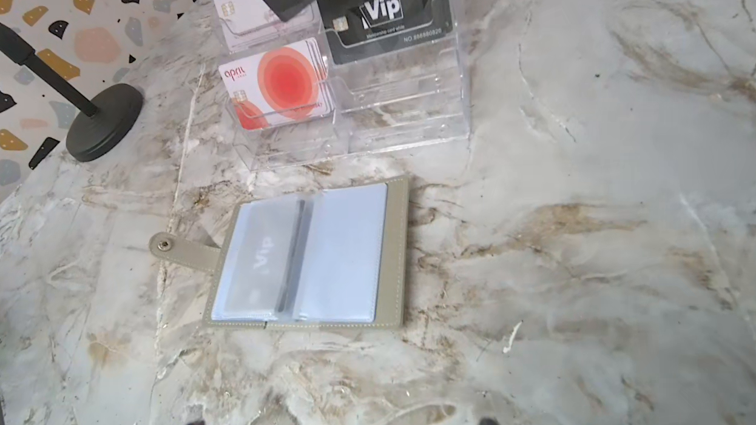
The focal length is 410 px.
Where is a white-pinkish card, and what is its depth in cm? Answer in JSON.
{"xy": [235, 7], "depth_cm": 34.3}
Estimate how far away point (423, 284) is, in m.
0.258
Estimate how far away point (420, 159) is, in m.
0.307
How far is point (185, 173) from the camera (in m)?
0.421
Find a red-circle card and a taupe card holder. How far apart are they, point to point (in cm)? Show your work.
Red-circle card: at (280, 85), depth ≈ 33.6 cm
Taupe card holder: at (397, 252), depth ≈ 26.4 cm
Offset in the image plane ≈ 14.9 cm
Depth offset = 33.6 - 26.4 = 7.2 cm
Distance = √(offset in the image plane² + depth offset²) = √(14.9² + 7.2²) = 16.5 cm
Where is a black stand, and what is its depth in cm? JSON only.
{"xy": [103, 127], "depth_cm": 50.9}
